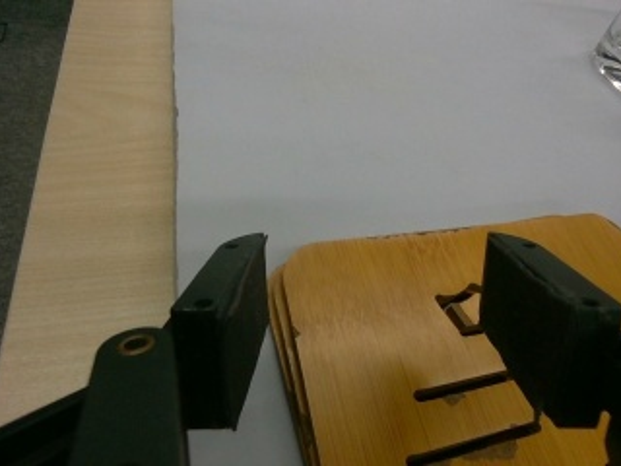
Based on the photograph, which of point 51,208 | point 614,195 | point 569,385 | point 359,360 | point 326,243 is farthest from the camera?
point 614,195

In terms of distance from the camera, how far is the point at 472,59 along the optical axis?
24.7cm

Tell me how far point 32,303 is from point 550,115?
0.26 m

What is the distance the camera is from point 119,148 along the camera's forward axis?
19.3 centimetres

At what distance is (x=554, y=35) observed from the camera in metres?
0.28

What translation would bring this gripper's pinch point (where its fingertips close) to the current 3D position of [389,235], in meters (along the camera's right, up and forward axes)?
(0.010, 0.007, 0.035)

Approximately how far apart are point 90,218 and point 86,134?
4.7 cm

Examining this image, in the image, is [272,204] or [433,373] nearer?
[433,373]

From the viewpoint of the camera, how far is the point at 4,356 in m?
0.14

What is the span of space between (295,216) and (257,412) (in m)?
0.07

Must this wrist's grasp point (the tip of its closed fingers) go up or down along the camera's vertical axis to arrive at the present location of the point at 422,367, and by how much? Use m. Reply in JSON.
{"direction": "down", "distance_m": 0.033}

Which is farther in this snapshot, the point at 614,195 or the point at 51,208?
the point at 614,195

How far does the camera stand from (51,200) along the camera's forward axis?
0.570ft

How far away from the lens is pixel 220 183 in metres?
0.17

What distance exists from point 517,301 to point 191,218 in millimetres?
113

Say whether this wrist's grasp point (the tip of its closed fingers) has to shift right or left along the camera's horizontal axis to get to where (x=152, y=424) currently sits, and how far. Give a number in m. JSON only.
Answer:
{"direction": "left", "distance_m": 0.037}

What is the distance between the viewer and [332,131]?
0.627ft

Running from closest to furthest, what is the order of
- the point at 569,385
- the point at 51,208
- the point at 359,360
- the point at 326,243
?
the point at 569,385, the point at 359,360, the point at 326,243, the point at 51,208

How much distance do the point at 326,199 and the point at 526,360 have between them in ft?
0.34

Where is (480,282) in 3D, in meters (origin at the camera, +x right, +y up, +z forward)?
(0.060, -0.017, 0.143)

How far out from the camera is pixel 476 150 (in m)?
0.20

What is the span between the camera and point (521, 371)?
0.08 metres

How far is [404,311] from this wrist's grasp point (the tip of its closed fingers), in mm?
29

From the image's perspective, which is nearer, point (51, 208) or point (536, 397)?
point (536, 397)

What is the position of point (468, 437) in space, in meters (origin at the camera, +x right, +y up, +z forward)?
(0.044, -0.057, 0.114)

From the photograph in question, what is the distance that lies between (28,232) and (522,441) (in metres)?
0.18

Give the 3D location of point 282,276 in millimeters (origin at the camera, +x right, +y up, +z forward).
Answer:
(-9, -14, 136)
